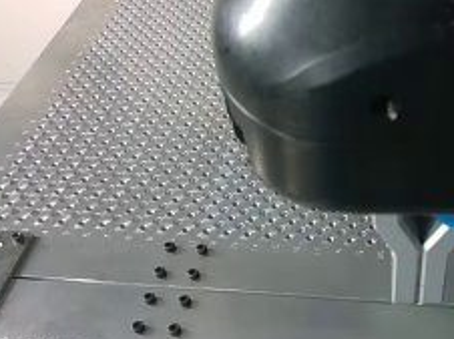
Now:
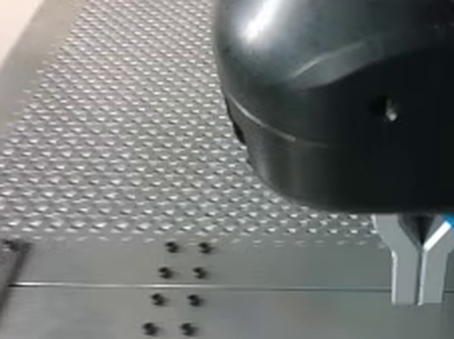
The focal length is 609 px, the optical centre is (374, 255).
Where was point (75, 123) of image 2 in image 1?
[94, 122]
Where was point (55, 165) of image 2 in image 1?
[70, 162]
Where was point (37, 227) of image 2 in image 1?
[45, 222]
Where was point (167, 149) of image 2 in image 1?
[179, 150]
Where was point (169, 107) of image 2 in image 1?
[186, 109]
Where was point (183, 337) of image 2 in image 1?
[171, 338]
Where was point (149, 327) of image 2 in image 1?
[138, 326]
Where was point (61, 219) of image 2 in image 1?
[69, 215]
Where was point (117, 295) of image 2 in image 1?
[113, 293]
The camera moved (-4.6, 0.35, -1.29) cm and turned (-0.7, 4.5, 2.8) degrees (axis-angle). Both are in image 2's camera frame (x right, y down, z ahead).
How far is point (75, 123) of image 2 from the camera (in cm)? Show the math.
Same point in image 1: (94, 122)
Lens distortion: small
Corrected for the turn = (94, 122) rotated by (0.7, -4.5, -2.8) degrees = (26, 124)
Disparity in x = 26 - 75 = -49 px
Pixels from centre = 26 - 374 = -348 px
Depth = (focal length × move right - pixels from centre × move ahead) / disparity = (609 × (-4.6) - (-348) × (-1.29)) / (-49) = (-2801.4 - 448.92) / (-49) = -3250.32 / (-49) = 66.3 cm
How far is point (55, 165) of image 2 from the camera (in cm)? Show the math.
Same point in image 1: (70, 162)
Lens distortion: small
Corrected for the turn = (70, 162) rotated by (0.7, -4.5, -2.8) degrees = (2, 167)
Disparity in x = 2 - 55 = -53 px
Pixels from centre = 2 - 374 = -372 px
Depth = (focal length × move right - pixels from centre × move ahead) / disparity = (609 × (-4.6) - (-372) × (-1.29)) / (-53) = (-2801.4 - 479.88) / (-53) = -3281.28 / (-53) = 61.9 cm
